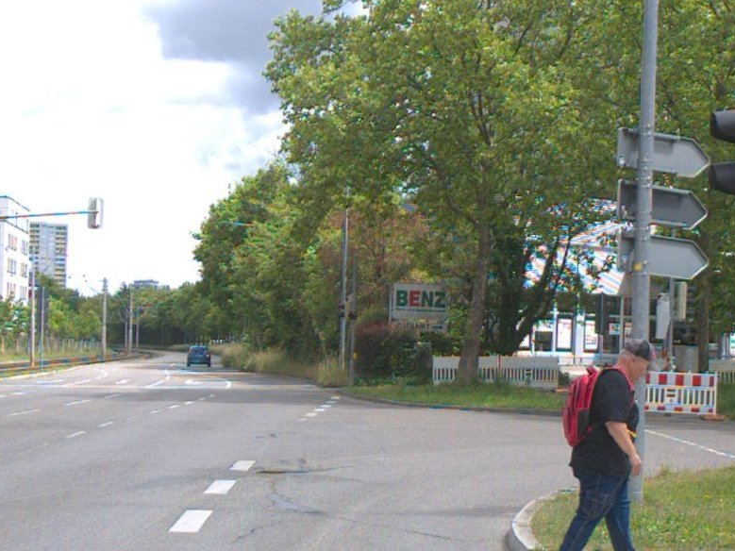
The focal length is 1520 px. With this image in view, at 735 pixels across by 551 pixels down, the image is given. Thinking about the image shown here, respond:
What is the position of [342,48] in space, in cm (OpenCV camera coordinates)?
(-76, -653, 4654)

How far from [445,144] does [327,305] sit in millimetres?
10461

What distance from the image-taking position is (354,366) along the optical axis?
51275mm

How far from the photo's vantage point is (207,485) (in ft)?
53.4

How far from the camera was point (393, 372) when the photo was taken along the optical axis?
5419 centimetres

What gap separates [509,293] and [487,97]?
11.6 metres

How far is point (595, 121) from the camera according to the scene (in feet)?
143

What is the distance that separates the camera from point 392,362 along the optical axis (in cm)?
5460

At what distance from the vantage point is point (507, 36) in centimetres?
4263

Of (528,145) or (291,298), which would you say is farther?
(291,298)

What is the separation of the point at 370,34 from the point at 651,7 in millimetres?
32699

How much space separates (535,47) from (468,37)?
3.30m

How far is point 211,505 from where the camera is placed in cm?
1441

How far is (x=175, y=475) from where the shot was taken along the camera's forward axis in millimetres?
17323

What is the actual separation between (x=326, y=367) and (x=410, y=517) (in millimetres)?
48842

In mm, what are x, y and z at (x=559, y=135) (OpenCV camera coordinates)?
(4942, -3438, 39583)

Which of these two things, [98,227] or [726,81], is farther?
[98,227]

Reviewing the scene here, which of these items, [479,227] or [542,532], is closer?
[542,532]

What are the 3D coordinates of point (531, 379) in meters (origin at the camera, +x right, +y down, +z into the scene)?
(5.28, 3.17, 48.77)

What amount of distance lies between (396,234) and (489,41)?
39.9 feet

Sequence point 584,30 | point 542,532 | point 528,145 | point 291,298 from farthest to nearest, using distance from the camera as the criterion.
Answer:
point 291,298 > point 584,30 > point 528,145 > point 542,532

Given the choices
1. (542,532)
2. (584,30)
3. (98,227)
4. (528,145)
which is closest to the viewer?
(542,532)

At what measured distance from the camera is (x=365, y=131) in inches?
1675
